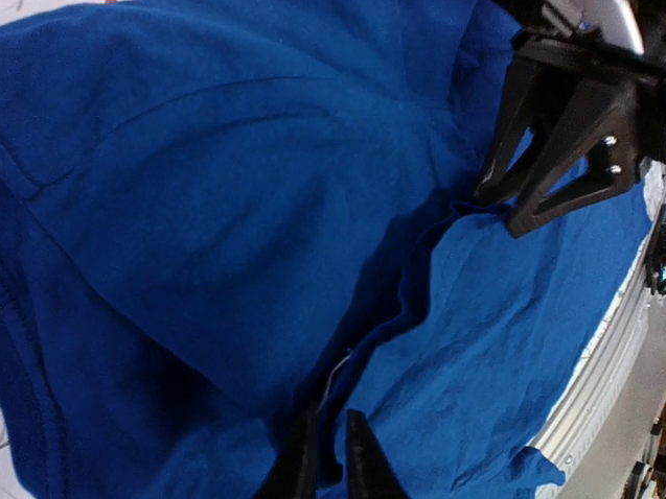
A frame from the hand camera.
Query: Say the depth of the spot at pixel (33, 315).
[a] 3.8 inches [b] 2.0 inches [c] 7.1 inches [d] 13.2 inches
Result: a
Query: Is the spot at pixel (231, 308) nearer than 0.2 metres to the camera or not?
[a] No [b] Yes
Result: b
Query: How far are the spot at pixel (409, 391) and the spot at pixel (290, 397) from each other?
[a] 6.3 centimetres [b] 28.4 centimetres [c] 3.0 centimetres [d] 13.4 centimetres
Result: a
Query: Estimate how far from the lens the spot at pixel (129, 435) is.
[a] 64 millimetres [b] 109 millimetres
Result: b
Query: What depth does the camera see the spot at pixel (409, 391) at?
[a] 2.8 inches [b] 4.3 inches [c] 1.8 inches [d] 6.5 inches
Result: d
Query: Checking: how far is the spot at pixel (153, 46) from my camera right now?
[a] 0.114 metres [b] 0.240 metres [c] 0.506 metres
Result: a
